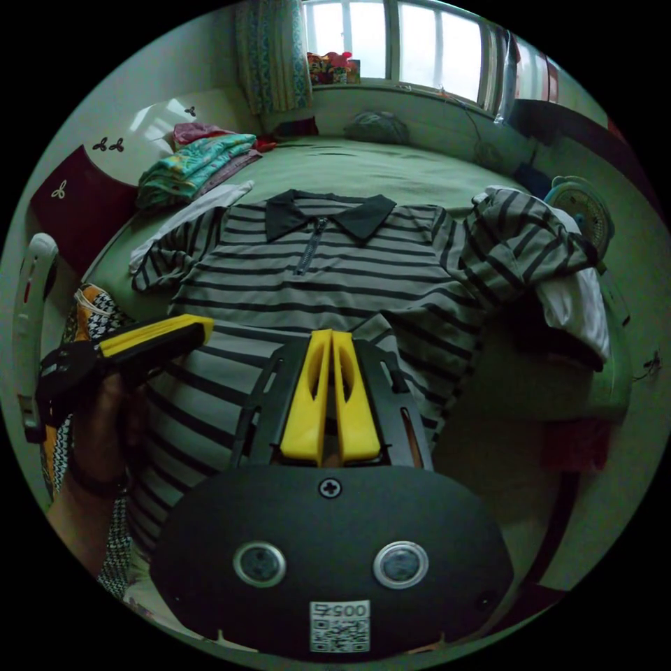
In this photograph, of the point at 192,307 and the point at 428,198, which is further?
the point at 428,198

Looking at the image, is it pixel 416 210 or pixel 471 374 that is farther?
pixel 416 210

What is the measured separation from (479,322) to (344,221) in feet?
0.92

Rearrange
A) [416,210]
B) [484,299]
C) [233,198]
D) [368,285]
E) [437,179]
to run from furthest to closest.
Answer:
[437,179] > [233,198] > [416,210] > [368,285] > [484,299]

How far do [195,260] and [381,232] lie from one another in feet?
1.17

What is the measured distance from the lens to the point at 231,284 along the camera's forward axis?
0.954 ft

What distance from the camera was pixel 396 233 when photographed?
31.5 centimetres

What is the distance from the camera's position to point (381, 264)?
27.9 centimetres

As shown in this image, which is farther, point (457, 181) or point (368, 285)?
point (457, 181)

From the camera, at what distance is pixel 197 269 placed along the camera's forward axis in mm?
291

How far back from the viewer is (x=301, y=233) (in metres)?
0.32

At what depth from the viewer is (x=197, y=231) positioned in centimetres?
31.6

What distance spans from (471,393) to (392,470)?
0.713 ft

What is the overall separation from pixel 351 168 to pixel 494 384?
2.317 feet

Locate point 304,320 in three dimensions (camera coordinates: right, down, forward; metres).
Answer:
(-0.041, -0.024, 0.244)

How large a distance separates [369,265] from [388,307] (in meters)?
0.08

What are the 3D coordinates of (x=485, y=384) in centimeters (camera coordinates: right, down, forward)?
(19.2, 5.9, 20.5)

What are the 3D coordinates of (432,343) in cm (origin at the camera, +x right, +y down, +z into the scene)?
(10.8, 0.5, 20.5)

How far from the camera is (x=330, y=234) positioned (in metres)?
0.32

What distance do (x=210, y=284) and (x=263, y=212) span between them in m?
0.19

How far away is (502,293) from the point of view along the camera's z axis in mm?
175

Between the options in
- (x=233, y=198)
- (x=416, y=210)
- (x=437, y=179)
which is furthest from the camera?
(x=437, y=179)

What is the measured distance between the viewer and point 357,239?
0.31m
